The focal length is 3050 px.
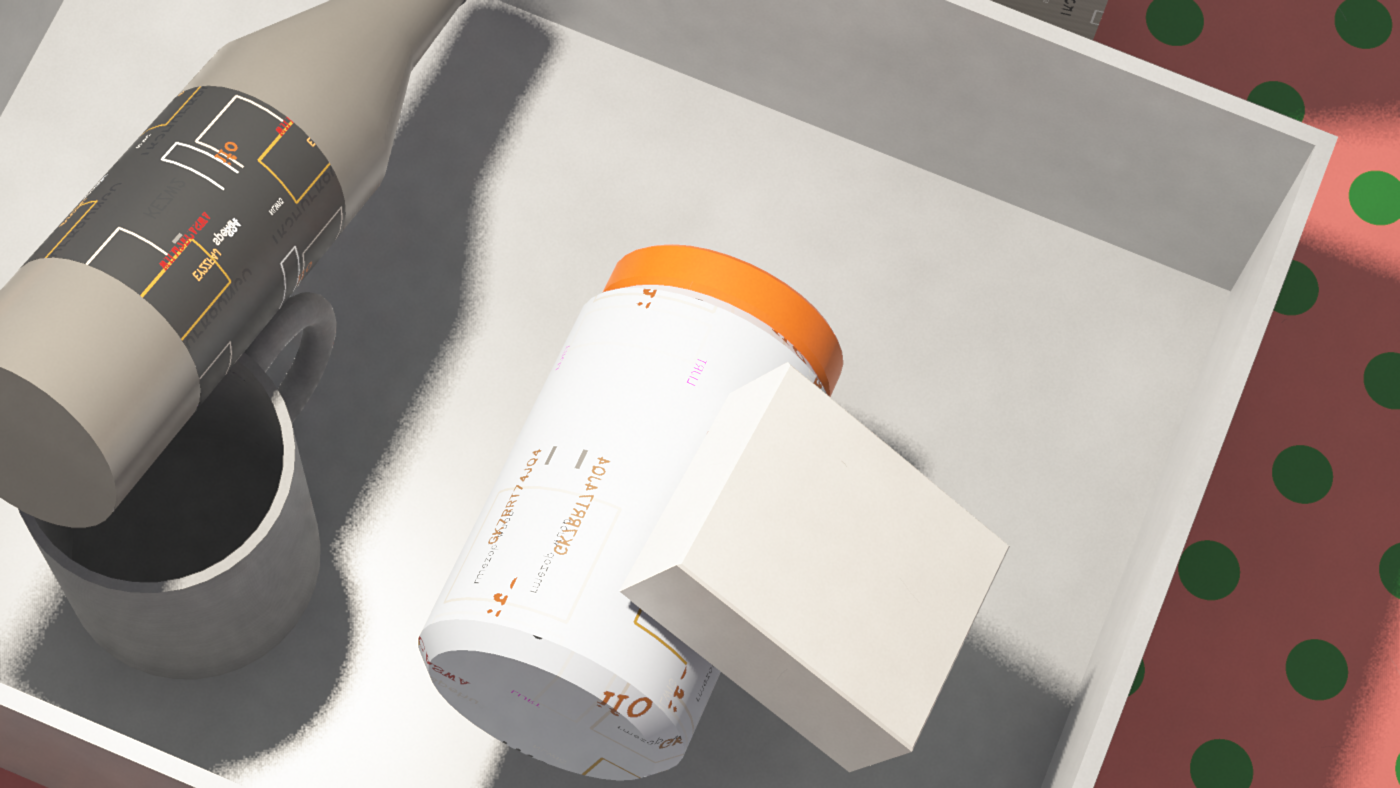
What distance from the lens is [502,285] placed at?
0.98 m

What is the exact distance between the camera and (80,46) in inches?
39.31

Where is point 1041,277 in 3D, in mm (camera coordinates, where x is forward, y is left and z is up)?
(987, -111, 38)

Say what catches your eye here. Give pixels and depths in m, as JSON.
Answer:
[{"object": "box", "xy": [817, 570], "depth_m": 0.811}, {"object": "jar", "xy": [595, 509], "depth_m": 0.830}]

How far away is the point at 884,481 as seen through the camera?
0.83m

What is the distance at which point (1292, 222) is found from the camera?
0.87 meters

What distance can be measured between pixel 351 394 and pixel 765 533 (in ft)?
0.68

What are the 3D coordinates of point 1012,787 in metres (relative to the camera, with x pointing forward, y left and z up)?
(0.931, -0.095, -0.120)

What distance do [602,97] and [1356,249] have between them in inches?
9.93

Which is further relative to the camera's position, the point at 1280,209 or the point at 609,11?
the point at 609,11

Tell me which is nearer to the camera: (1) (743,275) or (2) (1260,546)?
(1) (743,275)

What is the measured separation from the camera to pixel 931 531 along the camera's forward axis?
2.739 feet

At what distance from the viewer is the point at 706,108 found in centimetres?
100.1

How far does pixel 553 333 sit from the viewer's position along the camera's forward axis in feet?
3.19

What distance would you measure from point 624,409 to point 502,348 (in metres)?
0.13

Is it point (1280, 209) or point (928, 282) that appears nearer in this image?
point (1280, 209)

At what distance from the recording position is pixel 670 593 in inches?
31.59

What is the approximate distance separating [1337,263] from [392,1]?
325mm
